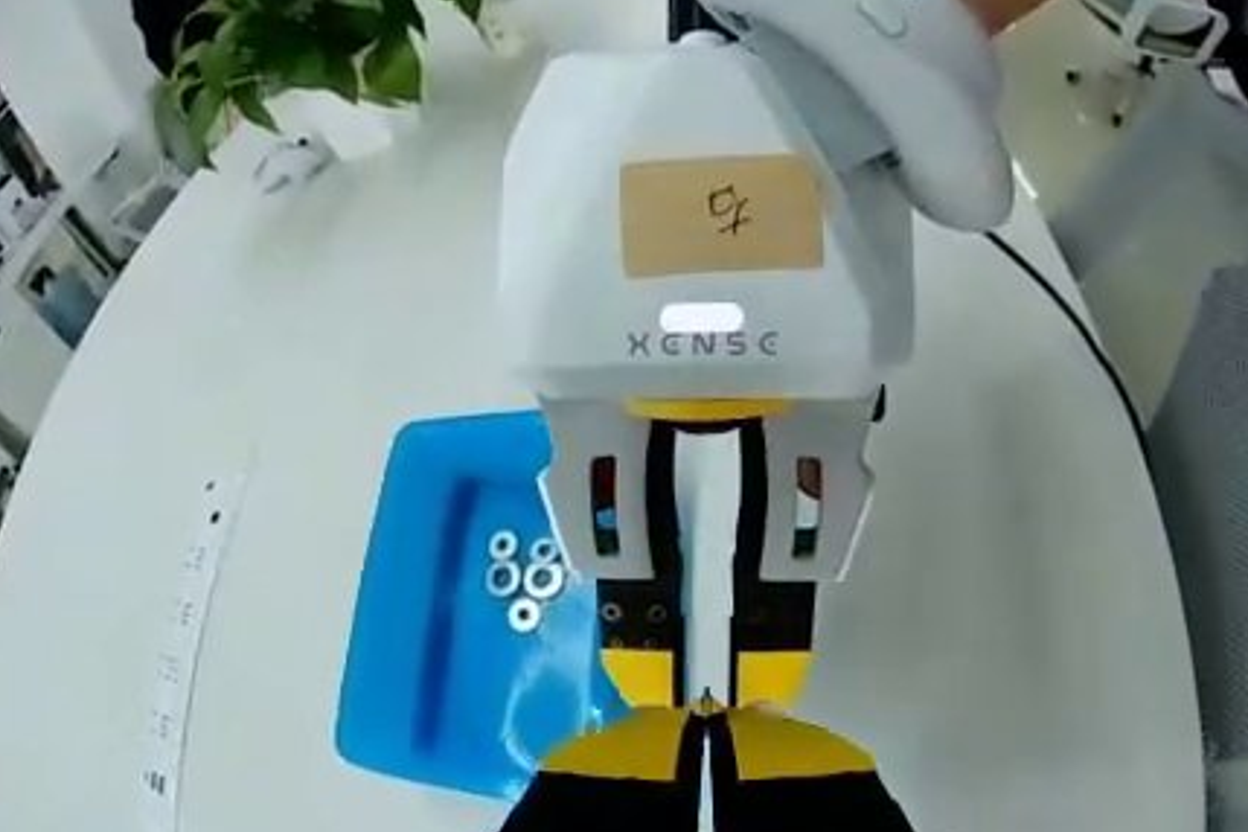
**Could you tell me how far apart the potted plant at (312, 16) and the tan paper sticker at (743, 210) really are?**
~58.4 cm.

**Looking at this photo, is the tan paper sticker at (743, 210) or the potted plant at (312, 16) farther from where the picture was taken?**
The potted plant.

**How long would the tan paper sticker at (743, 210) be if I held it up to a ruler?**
~2.5 cm.

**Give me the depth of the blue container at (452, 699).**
~25.6 cm.

